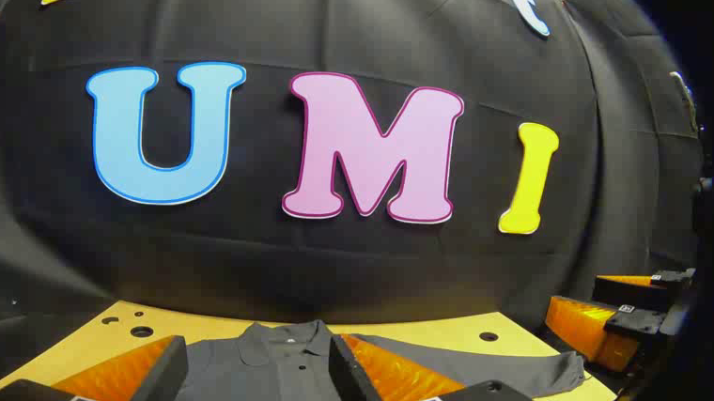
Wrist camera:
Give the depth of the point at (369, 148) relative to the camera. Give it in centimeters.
55.2 centimeters
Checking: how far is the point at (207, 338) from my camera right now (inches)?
19.7 inches
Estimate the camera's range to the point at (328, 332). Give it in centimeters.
60.3 centimeters
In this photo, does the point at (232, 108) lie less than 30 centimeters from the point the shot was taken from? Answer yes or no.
No
